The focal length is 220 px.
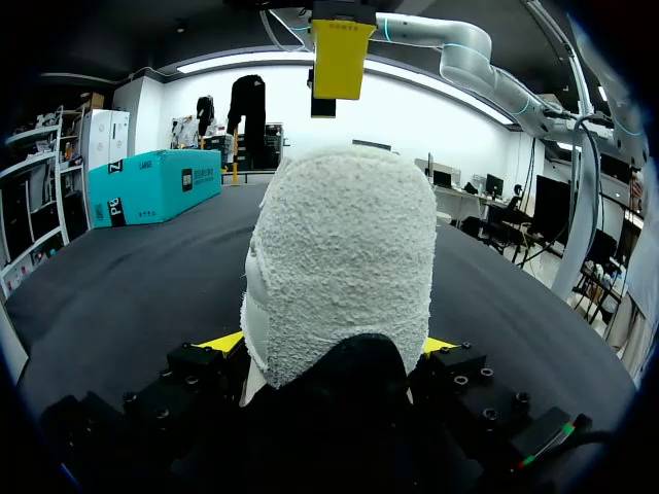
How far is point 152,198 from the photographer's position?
0.335m

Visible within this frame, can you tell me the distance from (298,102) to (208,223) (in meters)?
3.117

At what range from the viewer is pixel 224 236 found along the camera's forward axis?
12.35 inches

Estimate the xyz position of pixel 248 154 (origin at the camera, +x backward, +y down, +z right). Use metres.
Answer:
(-2.427, -1.233, -0.997)

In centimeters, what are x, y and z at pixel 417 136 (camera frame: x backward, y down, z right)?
(-297.8, -190.0, 147.0)

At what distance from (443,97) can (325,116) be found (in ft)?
13.618

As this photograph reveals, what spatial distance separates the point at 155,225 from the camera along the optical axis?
343mm

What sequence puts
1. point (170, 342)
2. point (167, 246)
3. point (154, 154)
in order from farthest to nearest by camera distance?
point (154, 154), point (167, 246), point (170, 342)

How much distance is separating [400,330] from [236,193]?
74.9 cm

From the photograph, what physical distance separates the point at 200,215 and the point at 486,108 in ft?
14.919

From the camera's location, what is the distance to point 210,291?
181 mm

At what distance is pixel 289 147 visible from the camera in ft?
9.435

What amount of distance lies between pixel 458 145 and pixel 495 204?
4.121ft

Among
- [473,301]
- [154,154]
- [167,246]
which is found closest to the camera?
[473,301]

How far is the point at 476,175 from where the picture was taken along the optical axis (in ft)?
10.881

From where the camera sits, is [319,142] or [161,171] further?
[319,142]

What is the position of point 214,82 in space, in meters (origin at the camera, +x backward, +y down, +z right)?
(-2.299, -2.685, -1.787)

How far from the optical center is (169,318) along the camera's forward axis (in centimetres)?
13.8

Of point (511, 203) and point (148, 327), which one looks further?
point (511, 203)

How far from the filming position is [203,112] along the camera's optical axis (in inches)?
74.14

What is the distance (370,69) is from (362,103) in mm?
594

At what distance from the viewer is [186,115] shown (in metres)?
2.434
